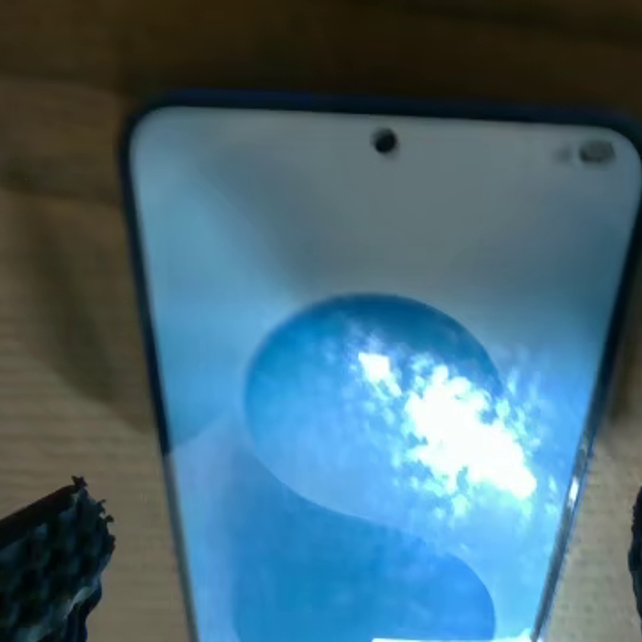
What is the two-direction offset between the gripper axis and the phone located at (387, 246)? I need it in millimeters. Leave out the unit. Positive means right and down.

[3, -44]

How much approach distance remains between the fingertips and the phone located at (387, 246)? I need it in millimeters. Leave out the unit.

12

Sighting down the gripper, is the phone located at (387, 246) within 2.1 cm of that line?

No.

